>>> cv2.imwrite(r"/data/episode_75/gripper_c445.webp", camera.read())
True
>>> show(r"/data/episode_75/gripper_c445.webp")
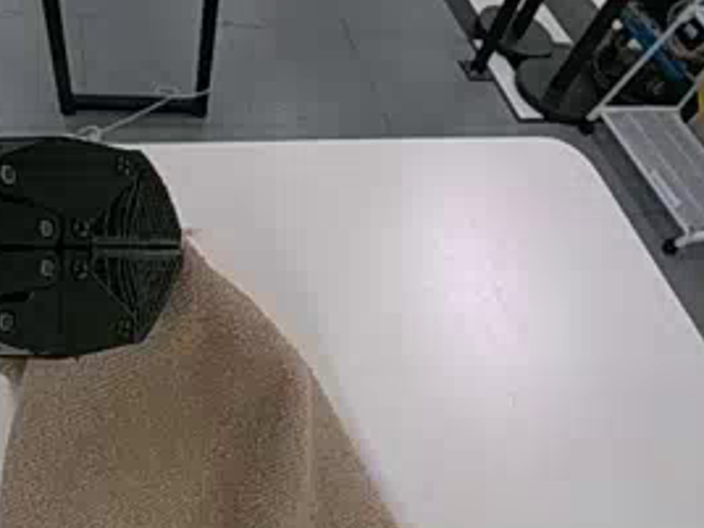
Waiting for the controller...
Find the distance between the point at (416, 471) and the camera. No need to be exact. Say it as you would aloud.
Three hundred millimetres.
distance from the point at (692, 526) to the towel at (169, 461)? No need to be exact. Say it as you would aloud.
Two hundred ninety-two millimetres.
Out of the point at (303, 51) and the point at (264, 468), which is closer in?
The point at (264, 468).
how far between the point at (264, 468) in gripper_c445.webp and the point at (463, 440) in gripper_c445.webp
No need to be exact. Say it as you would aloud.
One hundred sixteen millimetres.
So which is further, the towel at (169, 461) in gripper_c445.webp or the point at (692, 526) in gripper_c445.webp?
The point at (692, 526) in gripper_c445.webp.
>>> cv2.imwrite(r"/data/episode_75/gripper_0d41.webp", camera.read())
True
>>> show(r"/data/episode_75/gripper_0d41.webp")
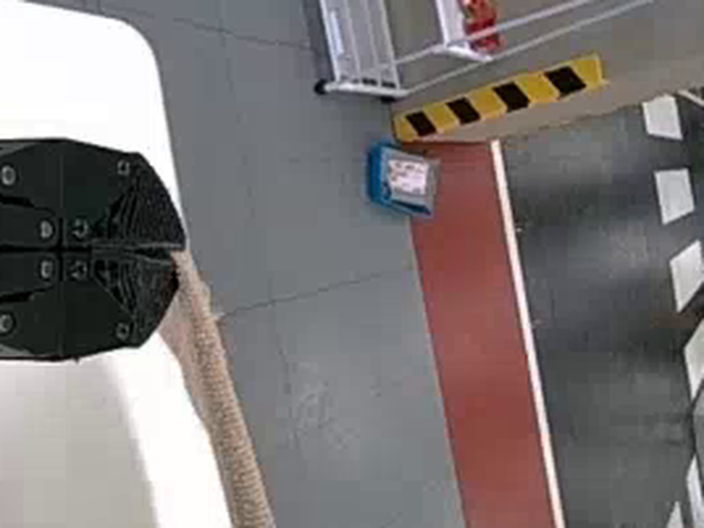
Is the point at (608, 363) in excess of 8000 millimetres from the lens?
No.
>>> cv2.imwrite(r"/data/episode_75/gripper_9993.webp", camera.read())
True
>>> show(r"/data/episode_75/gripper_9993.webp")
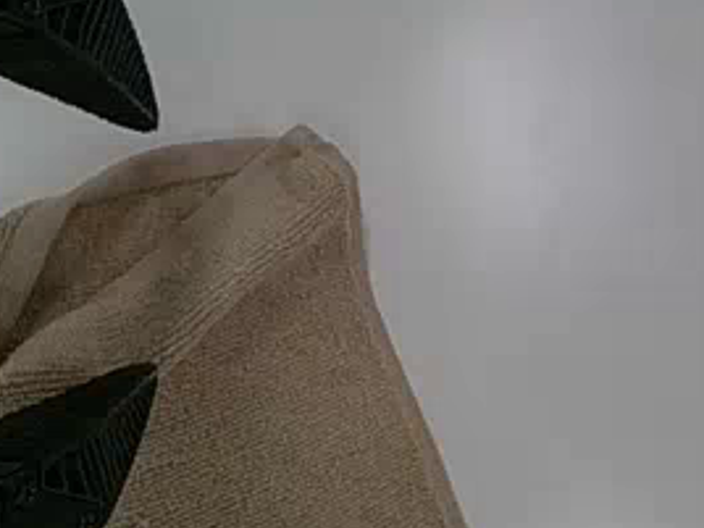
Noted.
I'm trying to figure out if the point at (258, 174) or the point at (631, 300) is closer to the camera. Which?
The point at (258, 174).
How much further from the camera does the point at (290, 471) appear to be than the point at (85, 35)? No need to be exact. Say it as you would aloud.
Eighty-one millimetres.
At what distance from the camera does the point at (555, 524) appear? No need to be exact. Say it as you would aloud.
Two hundred sixty-one millimetres.
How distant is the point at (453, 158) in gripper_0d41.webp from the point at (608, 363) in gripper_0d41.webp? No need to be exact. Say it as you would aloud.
Two thousand two hundred forty-five millimetres.
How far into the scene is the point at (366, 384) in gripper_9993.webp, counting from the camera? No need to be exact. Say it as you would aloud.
Two hundred forty-one millimetres.
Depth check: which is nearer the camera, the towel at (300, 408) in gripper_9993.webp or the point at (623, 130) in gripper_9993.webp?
The towel at (300, 408) in gripper_9993.webp.
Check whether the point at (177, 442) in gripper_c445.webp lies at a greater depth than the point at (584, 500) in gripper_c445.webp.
No.
